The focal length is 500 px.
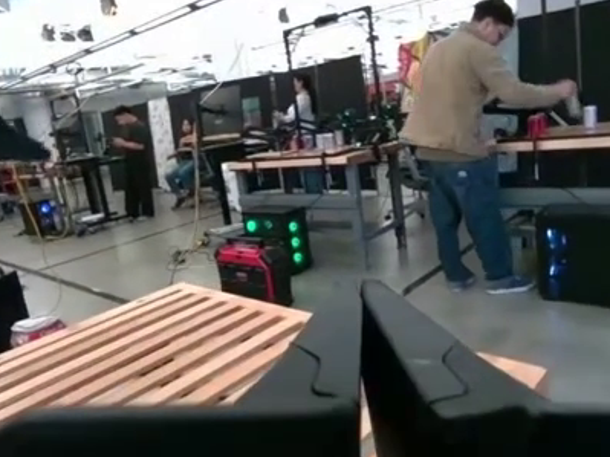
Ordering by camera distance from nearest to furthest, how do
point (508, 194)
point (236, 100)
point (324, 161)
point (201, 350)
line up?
1. point (201, 350)
2. point (508, 194)
3. point (324, 161)
4. point (236, 100)

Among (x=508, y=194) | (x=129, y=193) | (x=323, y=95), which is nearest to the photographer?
(x=508, y=194)

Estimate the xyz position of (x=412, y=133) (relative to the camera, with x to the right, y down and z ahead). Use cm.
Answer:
(59.2, -52.4, 274.0)

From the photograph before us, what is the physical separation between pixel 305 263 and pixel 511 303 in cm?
152.0

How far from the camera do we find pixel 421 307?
282.7 centimetres

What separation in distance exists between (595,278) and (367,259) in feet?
5.001

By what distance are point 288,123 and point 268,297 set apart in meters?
1.759

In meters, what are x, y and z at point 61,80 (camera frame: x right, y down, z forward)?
(-2.481, -1.514, 5.052)

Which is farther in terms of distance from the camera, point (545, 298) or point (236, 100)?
point (236, 100)

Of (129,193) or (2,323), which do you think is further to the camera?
(129,193)

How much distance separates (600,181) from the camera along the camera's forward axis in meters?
3.032

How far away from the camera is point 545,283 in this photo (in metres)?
2.788

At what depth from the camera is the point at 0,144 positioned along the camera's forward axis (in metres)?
0.505

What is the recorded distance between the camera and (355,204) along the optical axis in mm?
3541

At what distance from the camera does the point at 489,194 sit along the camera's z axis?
2.710 metres

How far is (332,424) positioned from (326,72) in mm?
4128

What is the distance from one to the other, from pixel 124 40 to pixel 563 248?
14.639 ft

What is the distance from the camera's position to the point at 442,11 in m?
4.691

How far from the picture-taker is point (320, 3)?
479.9 centimetres

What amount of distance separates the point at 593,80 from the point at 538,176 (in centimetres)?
96.2

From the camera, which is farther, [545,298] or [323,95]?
[323,95]

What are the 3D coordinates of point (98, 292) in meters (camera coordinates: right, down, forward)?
(-1.547, 0.482, 3.720)

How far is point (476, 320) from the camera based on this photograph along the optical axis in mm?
2586
